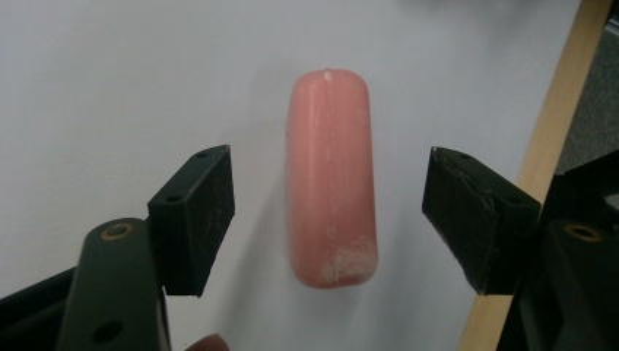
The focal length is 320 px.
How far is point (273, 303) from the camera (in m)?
0.148
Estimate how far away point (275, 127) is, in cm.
16.2
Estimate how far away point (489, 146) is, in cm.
17.4
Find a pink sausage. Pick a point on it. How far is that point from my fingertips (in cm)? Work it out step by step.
Where the fingertips would meet: pixel (323, 161), depth ~ 10.8 cm
Pink sausage: pixel (332, 217), depth ~ 10.3 cm
Ahead = object depth - fingertip depth = 10.3 - 10.8 = -0.5 cm
Right of the fingertips ~ 0.3 cm
Down from the fingertips ~ 1.8 cm
Total distance = sqrt(ahead**2 + right**2 + down**2) = sqrt((-0.5)**2 + 0.3**2 + 1.8**2) = 1.9 cm
